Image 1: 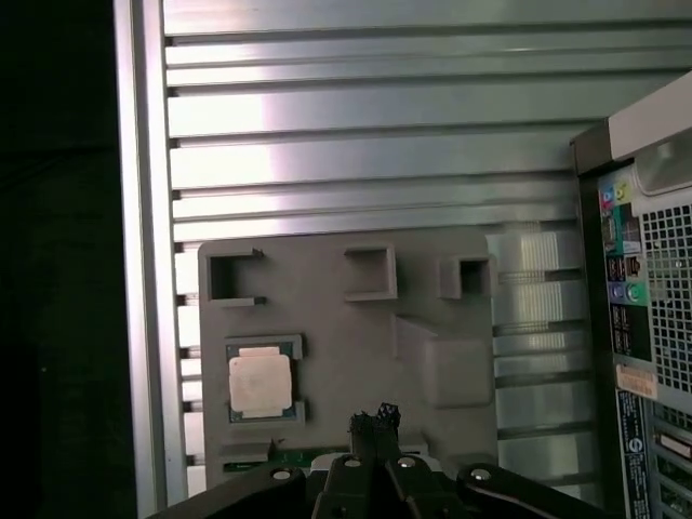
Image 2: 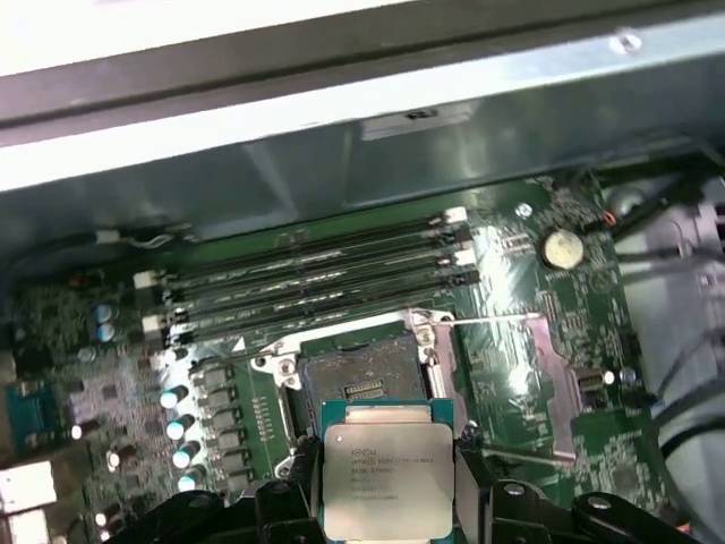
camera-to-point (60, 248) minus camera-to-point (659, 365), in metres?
Approx. -0.08 m.
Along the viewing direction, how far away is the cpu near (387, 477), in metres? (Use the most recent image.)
Approx. 0.15 m.
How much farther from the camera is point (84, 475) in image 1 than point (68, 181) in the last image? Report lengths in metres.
1.03 m.
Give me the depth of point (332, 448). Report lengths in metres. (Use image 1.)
Approx. 0.31 m.
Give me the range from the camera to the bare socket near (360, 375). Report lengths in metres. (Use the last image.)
Approx. 0.22 m.
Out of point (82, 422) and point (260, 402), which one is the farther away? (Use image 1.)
Point (82, 422).
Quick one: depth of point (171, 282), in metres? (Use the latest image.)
Approx. 0.22 m.
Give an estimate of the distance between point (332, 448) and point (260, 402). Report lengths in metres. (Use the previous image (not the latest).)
Approx. 0.06 m.
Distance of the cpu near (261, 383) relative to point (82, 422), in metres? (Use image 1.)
Approx. 1.08 m.
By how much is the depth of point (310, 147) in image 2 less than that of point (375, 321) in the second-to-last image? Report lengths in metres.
0.20 m.
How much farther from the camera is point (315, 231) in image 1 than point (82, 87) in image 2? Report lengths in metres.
0.26 m.
